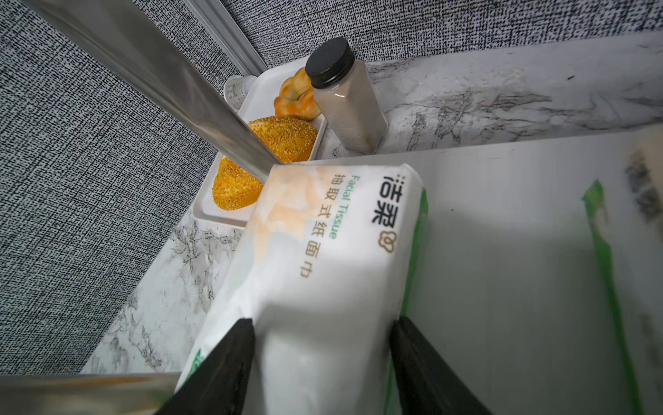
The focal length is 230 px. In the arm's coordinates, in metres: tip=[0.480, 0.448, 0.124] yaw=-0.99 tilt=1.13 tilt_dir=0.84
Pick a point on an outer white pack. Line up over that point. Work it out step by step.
Outer white pack: at (321, 268)
Spot straight below the gripper: (324, 334)
Offset right in the picture ≈ 0.005 m
Offset up in the picture ≈ 0.021 m
Picture right, in the arm's axes = (cos(yaw), sin(yaw)) = (cos(-0.99), sin(-0.99)) = (0.549, -0.836)
Picture up, in the arm's axes = (-sin(yaw), cos(yaw)) = (0.836, 0.549)
Move = offset right × picture right + offset up × picture up = 0.005 × (0.549, -0.836) + 0.021 × (0.836, 0.549) = (0.020, 0.007) m
New position = tip + move = (0.480, 0.448) + (0.020, 0.007) = (0.500, 0.455) m
Distance to move = √(0.020² + 0.007²) = 0.021 m
Already lined up (within 0.02 m)? 0.021 ≥ 0.02, so no
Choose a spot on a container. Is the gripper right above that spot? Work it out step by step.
Container: at (344, 94)
Spot straight below the gripper: (324, 334)
Offset right in the picture ≈ 0.008 m
Offset up in the picture ≈ 0.176 m
Picture right, in the arm's axes = (cos(yaw), sin(yaw)) = (cos(-0.99), sin(-0.99)) = (0.549, -0.836)
Picture up, in the arm's axes = (-sin(yaw), cos(yaw)) = (0.836, 0.549)
Move = offset right × picture right + offset up × picture up = 0.008 × (0.549, -0.836) + 0.176 × (0.836, 0.549) = (0.152, 0.090) m
New position = tip + move = (0.480, 0.448) + (0.152, 0.090) = (0.632, 0.538) m
Distance to move = √(0.152² + 0.090²) = 0.177 m
Lined up (within 0.02 m)? 0.177 ≥ 0.02, so no
